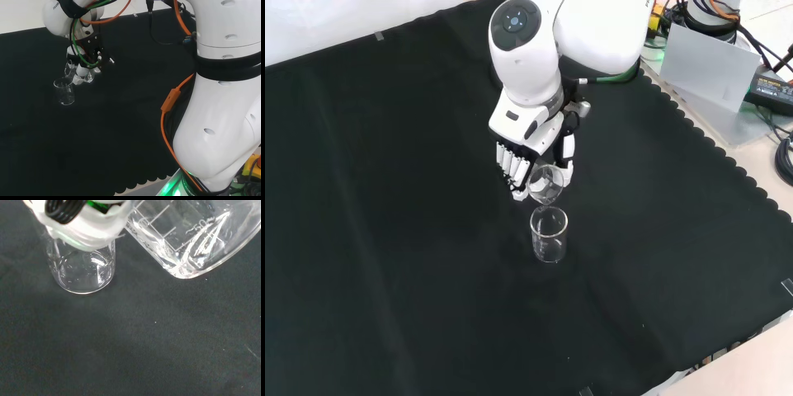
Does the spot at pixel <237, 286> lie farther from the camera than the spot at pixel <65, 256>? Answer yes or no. Yes.
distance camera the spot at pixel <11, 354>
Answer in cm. 21.0cm.
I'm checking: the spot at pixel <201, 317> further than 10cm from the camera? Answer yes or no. Yes.
